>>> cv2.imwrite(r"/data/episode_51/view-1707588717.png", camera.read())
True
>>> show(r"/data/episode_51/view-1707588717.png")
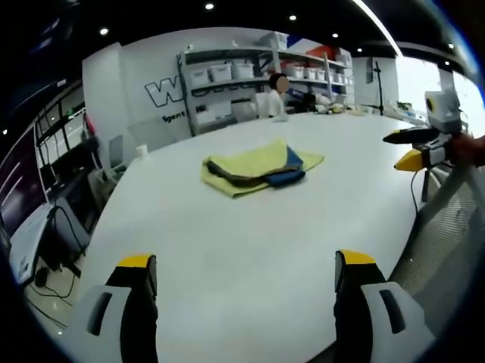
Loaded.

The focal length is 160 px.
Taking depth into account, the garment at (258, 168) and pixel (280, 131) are 45.0 cm apart.
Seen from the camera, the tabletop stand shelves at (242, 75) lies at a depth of 199.7 cm.
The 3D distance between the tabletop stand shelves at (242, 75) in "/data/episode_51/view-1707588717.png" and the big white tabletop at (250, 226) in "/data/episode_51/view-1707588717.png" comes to 238.0 cm.
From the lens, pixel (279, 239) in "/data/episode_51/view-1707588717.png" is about 22.8 cm away.
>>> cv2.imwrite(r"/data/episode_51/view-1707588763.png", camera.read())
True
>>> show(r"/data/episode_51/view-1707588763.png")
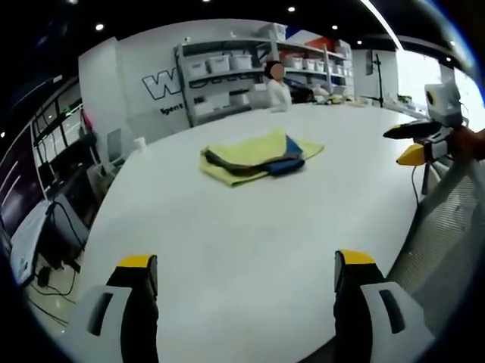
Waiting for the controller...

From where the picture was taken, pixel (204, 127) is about 97.1 cm away.
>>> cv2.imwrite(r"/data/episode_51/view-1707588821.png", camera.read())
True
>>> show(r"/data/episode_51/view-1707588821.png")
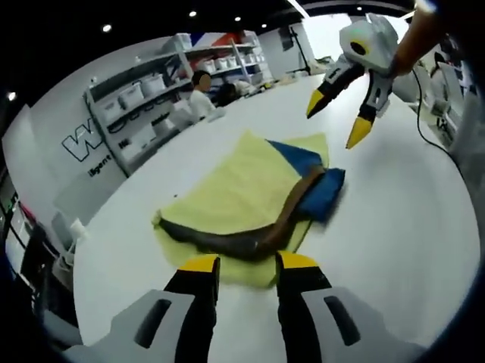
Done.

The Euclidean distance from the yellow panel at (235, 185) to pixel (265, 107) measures 54.3 cm.
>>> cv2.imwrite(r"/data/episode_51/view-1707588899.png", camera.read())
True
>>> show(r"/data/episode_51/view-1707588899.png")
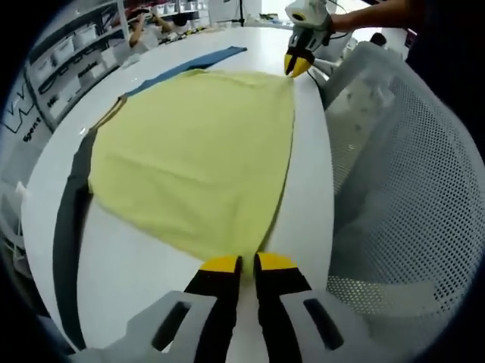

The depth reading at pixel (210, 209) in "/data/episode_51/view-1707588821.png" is 23.3 cm.
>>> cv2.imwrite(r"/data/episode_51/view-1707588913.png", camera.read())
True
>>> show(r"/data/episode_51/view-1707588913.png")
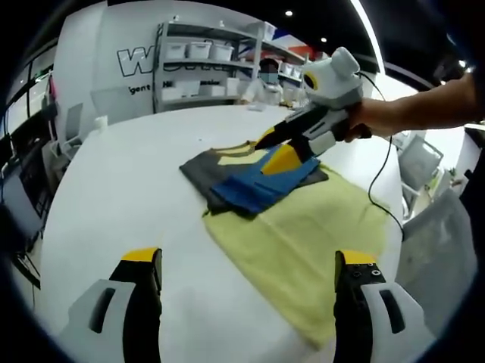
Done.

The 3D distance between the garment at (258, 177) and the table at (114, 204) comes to 28.6 cm.
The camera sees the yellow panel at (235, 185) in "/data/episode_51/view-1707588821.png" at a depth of 27.4 cm.
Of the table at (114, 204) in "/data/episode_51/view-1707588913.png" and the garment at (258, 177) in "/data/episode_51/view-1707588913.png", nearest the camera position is the table.
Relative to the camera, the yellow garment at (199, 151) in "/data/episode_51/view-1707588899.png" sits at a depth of 18.5 cm.
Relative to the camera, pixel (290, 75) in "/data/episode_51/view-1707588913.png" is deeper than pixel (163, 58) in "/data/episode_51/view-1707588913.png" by 148.0 cm.
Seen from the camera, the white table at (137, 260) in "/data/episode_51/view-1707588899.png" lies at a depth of 11.9 cm.
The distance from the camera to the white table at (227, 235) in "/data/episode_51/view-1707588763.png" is 23.1 cm.
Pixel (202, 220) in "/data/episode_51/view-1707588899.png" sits 14.3 cm from the camera.
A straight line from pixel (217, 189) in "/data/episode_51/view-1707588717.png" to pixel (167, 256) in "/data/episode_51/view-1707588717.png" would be 20.3 cm long.
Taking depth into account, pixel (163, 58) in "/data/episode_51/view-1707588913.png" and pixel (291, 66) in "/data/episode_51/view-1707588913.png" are 254.6 cm apart.
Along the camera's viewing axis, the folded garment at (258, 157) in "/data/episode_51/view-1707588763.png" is 43.7 cm out.
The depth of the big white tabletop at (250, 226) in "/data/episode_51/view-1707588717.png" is 26.2 cm.
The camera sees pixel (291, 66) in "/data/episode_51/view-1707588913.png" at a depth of 265.1 cm.
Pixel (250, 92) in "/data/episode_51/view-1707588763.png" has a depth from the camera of 236.3 cm.
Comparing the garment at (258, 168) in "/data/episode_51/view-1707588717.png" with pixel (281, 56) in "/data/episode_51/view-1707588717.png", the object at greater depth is pixel (281, 56) in "/data/episode_51/view-1707588717.png".
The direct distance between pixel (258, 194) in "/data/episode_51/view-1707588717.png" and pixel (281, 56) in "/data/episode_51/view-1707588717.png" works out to 341.2 cm.
